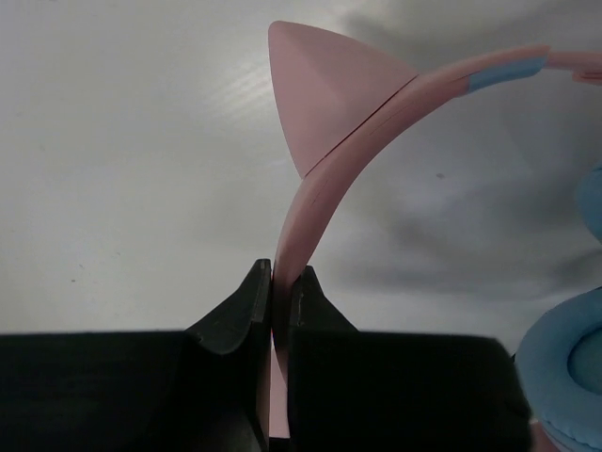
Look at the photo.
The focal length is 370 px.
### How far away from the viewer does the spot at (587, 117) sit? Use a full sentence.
From where the picture was taken, the spot at (587, 117) is about 7.0 inches away.

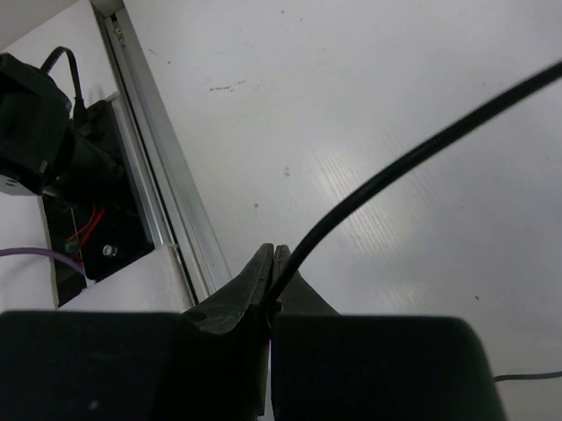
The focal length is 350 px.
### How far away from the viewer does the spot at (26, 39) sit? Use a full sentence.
From where the picture was taken, the spot at (26, 39) is about 19.1 inches away.

